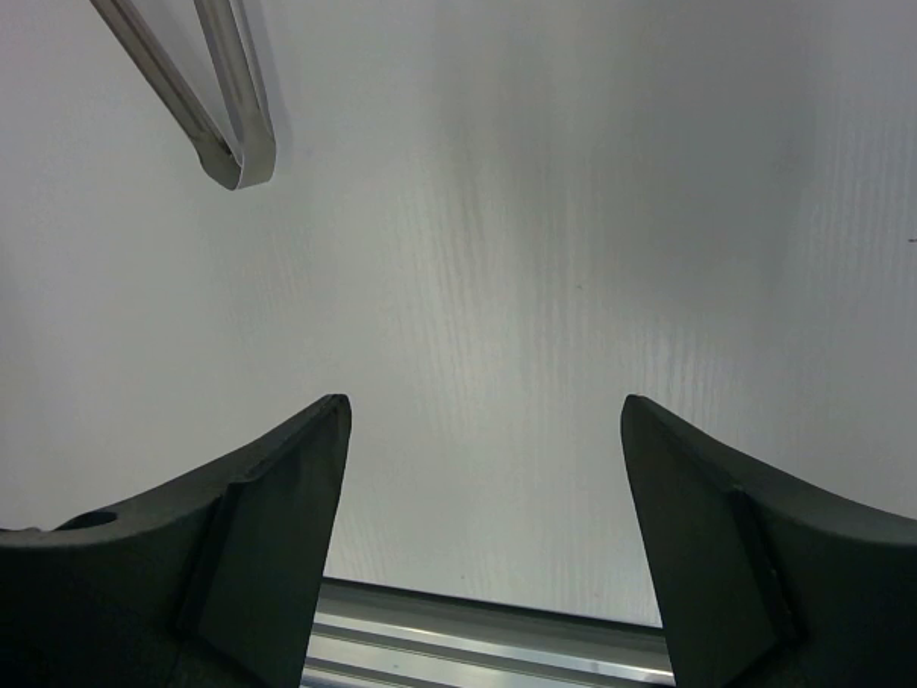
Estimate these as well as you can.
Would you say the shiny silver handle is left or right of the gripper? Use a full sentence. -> With respect to the fingers, the shiny silver handle is located on the left.
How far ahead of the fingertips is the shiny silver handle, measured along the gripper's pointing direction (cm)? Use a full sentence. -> To be level with the shiny silver handle, the gripper must still advance 13 centimeters.
